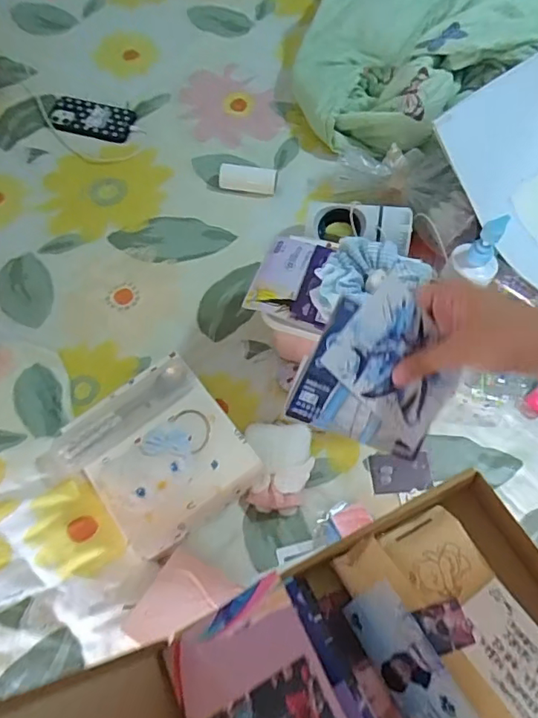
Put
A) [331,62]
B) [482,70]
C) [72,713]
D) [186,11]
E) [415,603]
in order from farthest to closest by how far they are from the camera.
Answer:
[186,11] > [331,62] > [482,70] > [415,603] > [72,713]

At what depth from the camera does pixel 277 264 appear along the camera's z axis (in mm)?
712

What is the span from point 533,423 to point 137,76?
3.300ft

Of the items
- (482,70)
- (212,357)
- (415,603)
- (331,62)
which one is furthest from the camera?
(331,62)

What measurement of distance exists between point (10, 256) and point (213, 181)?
0.378 metres

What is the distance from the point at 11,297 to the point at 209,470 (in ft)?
1.493

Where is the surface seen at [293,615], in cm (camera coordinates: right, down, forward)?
(1.5, 15.6, 32.5)

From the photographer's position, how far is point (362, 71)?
3.302 feet

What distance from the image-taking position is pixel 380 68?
3.334ft

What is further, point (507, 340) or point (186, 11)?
point (186, 11)

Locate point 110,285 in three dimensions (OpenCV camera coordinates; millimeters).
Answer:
(-260, -120, 877)

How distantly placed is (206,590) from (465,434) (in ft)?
1.407

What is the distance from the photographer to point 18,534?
659 millimetres

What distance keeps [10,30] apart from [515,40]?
38.49 inches

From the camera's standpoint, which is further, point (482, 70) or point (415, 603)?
point (482, 70)

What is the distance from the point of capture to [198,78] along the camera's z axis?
3.580 feet

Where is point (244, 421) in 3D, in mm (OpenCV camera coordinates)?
(-36, 93, 791)

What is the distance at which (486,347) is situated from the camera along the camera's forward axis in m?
0.393

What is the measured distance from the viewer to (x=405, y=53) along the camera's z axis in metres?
0.945

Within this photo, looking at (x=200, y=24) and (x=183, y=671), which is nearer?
(x=183, y=671)

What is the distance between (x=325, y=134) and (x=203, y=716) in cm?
91.7

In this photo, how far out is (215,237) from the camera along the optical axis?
91.5cm

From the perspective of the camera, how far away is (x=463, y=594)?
372mm
